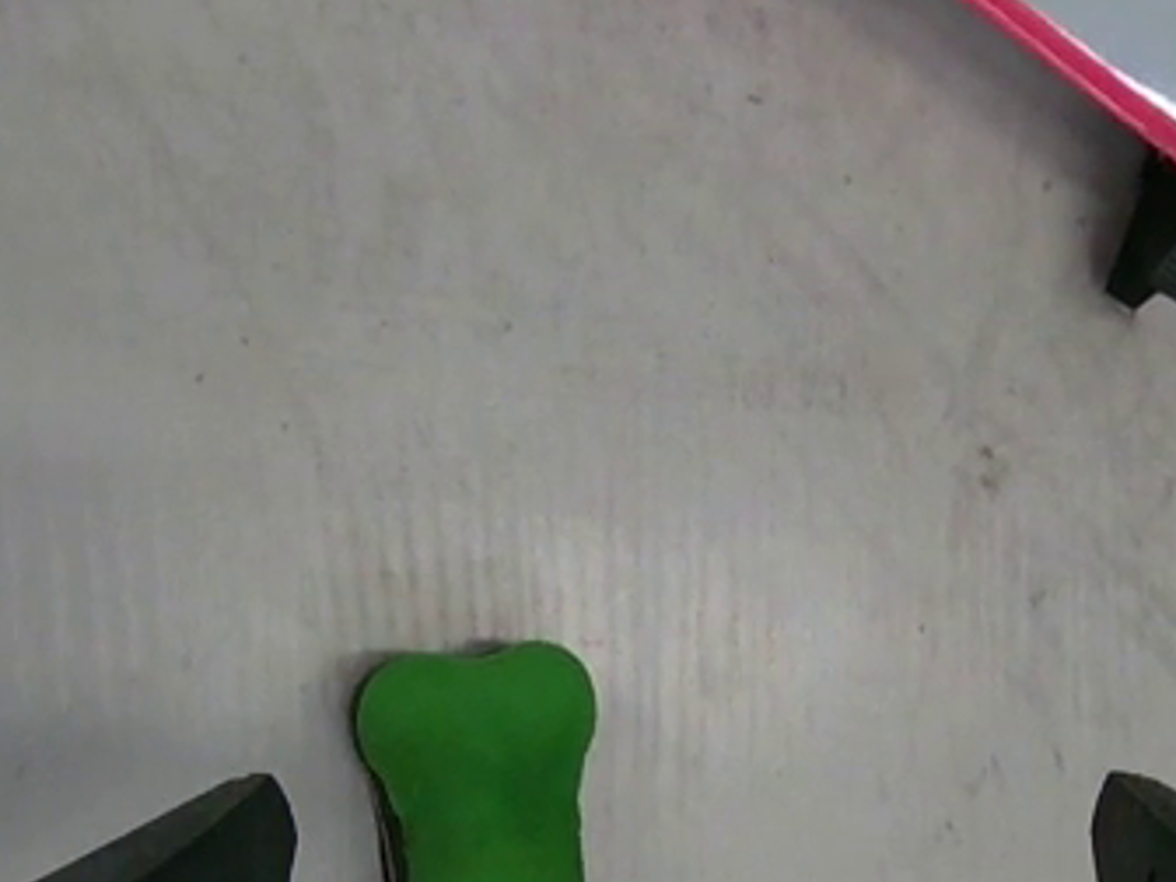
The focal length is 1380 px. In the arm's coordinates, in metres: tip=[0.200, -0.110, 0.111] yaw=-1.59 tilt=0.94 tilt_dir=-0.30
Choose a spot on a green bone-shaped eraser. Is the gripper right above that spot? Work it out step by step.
Green bone-shaped eraser: pixel (488, 862)
Spot straight below the gripper: (510, 752)
Gap right in the image ≈ -0.004 m
Gap up in the image ≈ -0.018 m
Image right, in the arm's axes = (cos(yaw), sin(yaw)) = (cos(-1.59), sin(-1.59)) = (-0.019, -1.000)
Image up, in the arm's axes = (-sin(yaw), cos(yaw)) = (1.000, -0.019)
Move = gap right × image right + gap up × image up = -0.004 × (-0.019, -1.000) + (-0.018) × (1.000, -0.019) = (-0.018, 0.004) m
Goal = tip + move = (0.200, -0.110) + (-0.018, 0.004) = (0.182, -0.106) m
Distance to move = √((-0.018)² + 0.004²) = 0.018 m
Lined up (within 0.02 m)? 0.018 < 0.02, so yes
